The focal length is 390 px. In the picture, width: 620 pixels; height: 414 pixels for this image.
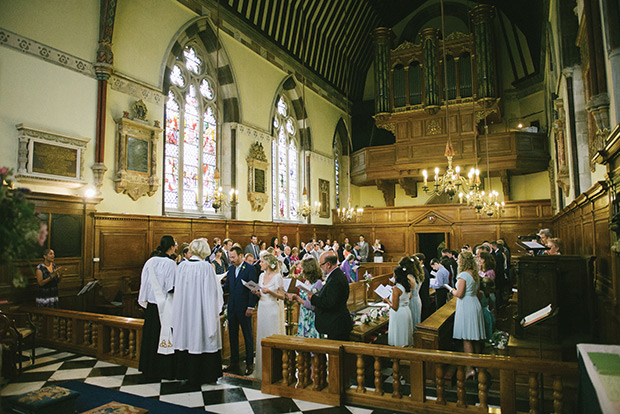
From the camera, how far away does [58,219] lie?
7363mm

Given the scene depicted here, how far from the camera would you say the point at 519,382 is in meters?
4.28

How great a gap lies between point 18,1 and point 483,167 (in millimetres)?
14432

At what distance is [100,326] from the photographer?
4922mm

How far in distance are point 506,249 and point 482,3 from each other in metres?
11.2

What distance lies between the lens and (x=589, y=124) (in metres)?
5.87

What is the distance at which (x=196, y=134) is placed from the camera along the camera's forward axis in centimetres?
1147

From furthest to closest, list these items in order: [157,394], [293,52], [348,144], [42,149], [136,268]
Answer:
1. [348,144]
2. [293,52]
3. [136,268]
4. [42,149]
5. [157,394]

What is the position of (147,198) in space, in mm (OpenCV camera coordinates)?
(-3826, -200, 9234)

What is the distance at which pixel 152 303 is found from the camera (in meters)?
4.25

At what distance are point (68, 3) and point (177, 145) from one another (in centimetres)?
397

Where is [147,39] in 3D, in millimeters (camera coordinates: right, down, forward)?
(-3910, -4030, 9438)

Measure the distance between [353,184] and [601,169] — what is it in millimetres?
14425

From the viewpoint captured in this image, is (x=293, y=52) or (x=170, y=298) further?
(x=293, y=52)

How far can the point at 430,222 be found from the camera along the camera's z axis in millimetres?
15758

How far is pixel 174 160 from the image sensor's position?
10625 millimetres

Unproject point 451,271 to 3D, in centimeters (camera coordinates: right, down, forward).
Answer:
(267, 122, 740)

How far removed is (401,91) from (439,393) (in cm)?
1493

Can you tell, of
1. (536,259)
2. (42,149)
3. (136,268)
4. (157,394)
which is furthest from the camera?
(136,268)

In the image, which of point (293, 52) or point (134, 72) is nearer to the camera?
point (134, 72)

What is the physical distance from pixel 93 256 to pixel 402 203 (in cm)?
1433

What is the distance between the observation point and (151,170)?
927cm
